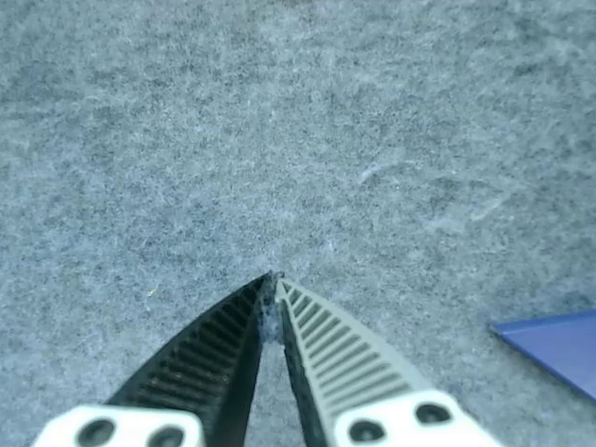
What's the z-distance of the point at (411, 227) from the camera?
~145 millimetres.
Could you tell me how far apart the point at (40, 57) and the grey counter at (280, 121) really are?
~93 millimetres.
How much distance lies between the point at (190, 385) and the point at (546, 405), point to point?
~123 millimetres.
Under 300 millimetres from the camera, the grey counter at (280, 121)?
Yes.
Camera distance of the point at (45, 341)?
~166 millimetres.
What's the distance from my viewpoint to the point at (234, 110)?
~150 millimetres.
